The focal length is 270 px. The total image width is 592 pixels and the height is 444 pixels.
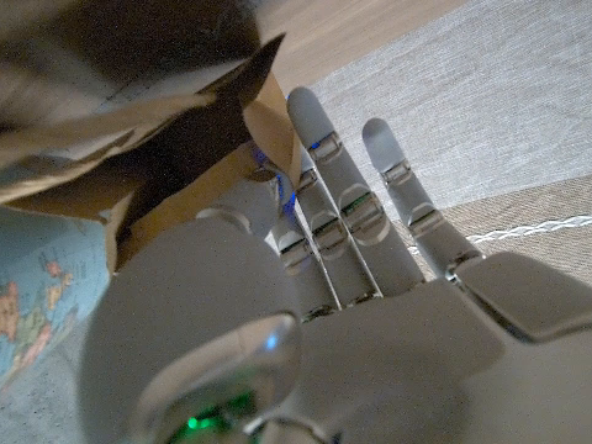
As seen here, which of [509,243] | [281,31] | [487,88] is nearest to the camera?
[281,31]

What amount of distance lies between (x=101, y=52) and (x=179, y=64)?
0.05m

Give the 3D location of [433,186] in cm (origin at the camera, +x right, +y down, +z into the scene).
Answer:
(19.9, -4.7, 37.5)

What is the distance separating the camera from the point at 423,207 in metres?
0.12

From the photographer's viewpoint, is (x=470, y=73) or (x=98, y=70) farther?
(x=470, y=73)

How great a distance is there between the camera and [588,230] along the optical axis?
30.2 centimetres

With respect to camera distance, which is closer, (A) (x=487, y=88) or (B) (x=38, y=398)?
(A) (x=487, y=88)

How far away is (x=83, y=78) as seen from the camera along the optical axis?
0.16 meters

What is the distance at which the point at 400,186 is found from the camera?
0.12 meters

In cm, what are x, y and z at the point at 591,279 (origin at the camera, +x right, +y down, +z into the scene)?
(39.1, 7.0, 31.7)

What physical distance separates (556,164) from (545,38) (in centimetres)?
13.0

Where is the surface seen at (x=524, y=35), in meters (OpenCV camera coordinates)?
(0.254, -0.190, 0.279)

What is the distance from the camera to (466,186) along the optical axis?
35.4 centimetres

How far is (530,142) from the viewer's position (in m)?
0.30

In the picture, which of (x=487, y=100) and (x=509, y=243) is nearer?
(x=487, y=100)

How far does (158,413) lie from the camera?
0.147 ft

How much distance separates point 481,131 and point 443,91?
67mm

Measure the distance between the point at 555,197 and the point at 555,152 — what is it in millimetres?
53

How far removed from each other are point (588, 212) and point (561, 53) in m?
0.17

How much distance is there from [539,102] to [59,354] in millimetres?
1123

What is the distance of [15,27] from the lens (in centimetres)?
11.2

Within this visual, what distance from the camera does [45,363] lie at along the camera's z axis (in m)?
0.78

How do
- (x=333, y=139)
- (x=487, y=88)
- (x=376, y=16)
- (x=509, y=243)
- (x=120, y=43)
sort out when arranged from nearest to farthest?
(x=333, y=139) → (x=120, y=43) → (x=376, y=16) → (x=487, y=88) → (x=509, y=243)
